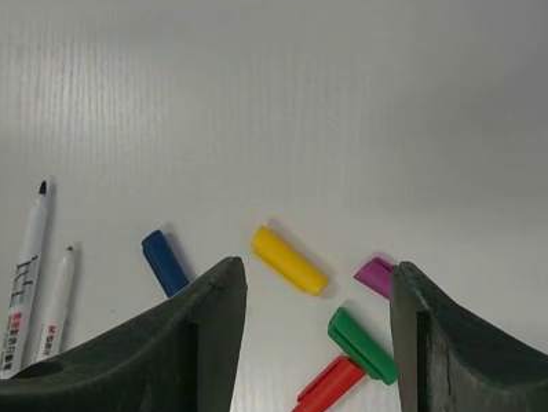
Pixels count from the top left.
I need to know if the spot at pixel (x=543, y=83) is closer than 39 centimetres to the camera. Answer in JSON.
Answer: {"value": true}
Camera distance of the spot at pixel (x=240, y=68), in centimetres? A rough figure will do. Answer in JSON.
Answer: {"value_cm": 27}
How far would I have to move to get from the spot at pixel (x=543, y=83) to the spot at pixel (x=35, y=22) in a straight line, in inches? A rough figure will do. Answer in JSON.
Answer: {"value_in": 10}
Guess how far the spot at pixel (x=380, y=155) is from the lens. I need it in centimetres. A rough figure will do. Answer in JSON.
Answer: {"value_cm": 26}
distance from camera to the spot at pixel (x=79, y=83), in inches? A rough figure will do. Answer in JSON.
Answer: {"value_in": 12}
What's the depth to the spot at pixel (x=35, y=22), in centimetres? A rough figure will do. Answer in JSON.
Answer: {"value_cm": 30}
